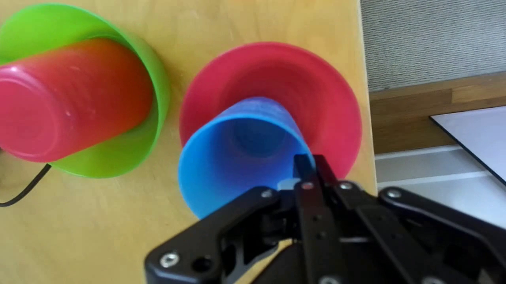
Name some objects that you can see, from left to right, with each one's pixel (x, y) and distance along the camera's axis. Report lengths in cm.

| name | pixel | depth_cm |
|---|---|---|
| green plastic bowl | [34, 29] | 18.8 |
| red plastic cup | [56, 104] | 15.2 |
| red plastic bowl | [325, 110] | 20.8 |

